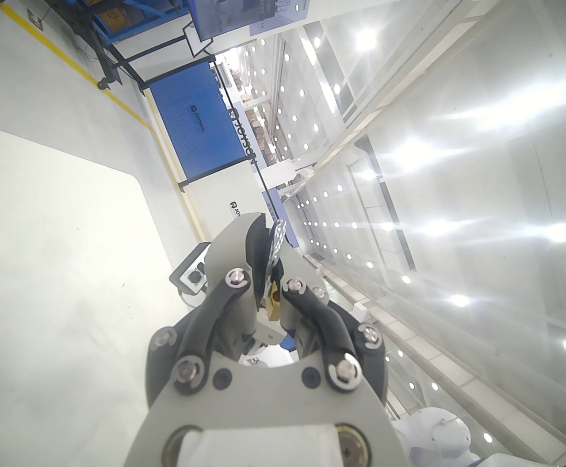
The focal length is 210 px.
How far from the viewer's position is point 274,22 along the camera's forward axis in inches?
95.75

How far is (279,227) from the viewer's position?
0.11m

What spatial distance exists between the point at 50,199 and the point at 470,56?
4920 mm

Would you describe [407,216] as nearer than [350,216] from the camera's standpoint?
Yes

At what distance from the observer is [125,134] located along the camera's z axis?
198.5cm

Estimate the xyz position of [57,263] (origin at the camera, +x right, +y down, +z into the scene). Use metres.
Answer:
(-0.315, 0.043, 0.288)

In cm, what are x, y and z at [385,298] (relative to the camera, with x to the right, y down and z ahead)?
(324.2, 190.8, 611.1)

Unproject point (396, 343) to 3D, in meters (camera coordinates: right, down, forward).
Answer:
(3.245, 2.930, 5.465)

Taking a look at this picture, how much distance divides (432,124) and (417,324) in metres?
4.79

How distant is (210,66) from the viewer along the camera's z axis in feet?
9.46

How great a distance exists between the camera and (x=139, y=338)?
15.56 inches

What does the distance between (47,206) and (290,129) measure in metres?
6.50

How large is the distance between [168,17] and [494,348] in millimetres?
7607

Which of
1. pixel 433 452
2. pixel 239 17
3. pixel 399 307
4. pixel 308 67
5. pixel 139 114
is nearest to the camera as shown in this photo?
pixel 433 452

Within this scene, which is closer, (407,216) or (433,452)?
(433,452)

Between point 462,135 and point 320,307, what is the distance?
4.78 m

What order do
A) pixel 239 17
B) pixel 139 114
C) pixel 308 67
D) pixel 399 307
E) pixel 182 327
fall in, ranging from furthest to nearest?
1. pixel 399 307
2. pixel 308 67
3. pixel 139 114
4. pixel 239 17
5. pixel 182 327

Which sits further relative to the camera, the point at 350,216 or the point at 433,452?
the point at 350,216

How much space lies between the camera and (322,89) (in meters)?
4.49

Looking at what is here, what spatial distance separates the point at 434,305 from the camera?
4.81 m

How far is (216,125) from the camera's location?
284.2cm

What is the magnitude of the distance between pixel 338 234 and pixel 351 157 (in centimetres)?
260.1

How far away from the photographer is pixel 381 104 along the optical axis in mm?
3934
